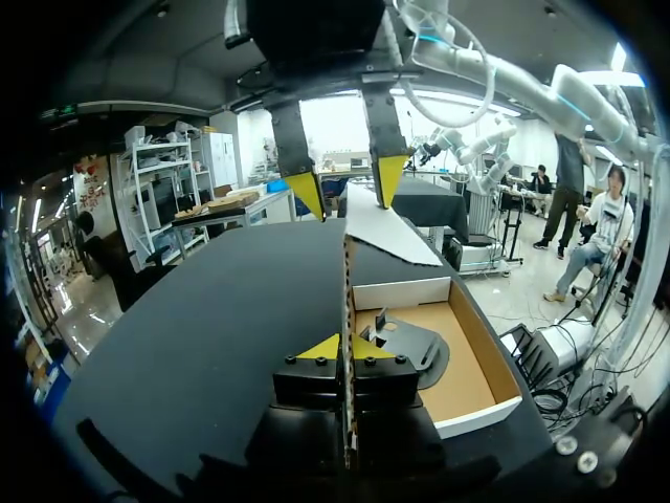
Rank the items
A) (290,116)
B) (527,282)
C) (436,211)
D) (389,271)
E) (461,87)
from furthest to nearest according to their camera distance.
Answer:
(461,87)
(527,282)
(436,211)
(389,271)
(290,116)

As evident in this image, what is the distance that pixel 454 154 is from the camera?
1.214 meters

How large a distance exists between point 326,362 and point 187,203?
361.7cm

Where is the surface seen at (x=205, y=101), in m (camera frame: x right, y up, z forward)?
(-2.565, 2.925, 2.672)

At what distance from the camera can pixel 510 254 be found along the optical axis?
5.752ft

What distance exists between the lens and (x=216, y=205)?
131.3cm

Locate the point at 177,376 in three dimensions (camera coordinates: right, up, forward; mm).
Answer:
(-215, -151, 193)

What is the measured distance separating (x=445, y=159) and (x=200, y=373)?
4468 millimetres

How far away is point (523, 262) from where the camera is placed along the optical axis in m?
1.795

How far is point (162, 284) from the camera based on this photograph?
0.416 m

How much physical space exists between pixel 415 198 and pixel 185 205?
3183 mm

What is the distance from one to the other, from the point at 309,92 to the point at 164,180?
10.839ft

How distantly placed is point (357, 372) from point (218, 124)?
5.062 m

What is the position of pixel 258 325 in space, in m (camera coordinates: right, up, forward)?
(-0.125, -0.096, 0.293)

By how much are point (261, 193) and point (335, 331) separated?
176.1 cm

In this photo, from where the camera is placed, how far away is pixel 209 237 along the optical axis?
3169 millimetres

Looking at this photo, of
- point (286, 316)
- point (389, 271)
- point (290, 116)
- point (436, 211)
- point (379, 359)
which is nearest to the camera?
point (379, 359)

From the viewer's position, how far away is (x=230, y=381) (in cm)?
20.1

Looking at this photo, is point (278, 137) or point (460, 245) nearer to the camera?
point (278, 137)

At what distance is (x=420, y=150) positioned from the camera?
1877 millimetres

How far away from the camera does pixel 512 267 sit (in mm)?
1722

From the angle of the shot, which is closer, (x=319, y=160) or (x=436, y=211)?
(x=436, y=211)

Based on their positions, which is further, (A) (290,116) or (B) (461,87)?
(B) (461,87)
